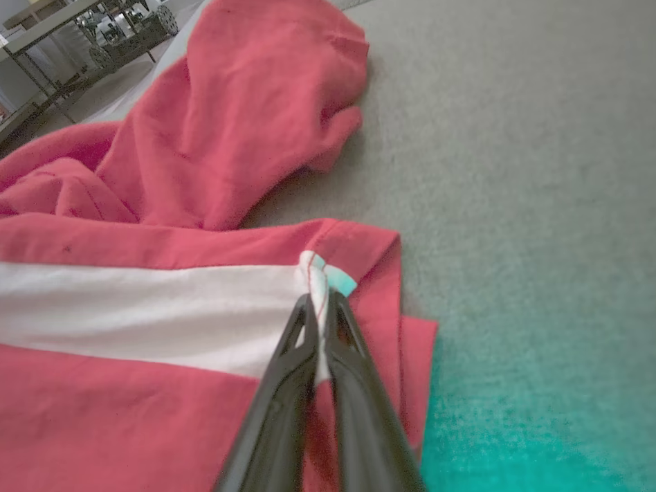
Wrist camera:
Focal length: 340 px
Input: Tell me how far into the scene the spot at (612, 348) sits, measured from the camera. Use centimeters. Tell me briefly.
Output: 8 cm or so.
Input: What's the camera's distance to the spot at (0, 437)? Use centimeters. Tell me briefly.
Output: Roughly 10 cm.
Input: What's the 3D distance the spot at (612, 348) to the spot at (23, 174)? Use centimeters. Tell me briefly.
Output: That's roughly 28 cm.
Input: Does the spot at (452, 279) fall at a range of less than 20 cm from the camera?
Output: yes
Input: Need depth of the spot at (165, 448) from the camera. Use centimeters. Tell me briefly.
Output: The depth is 9 cm.
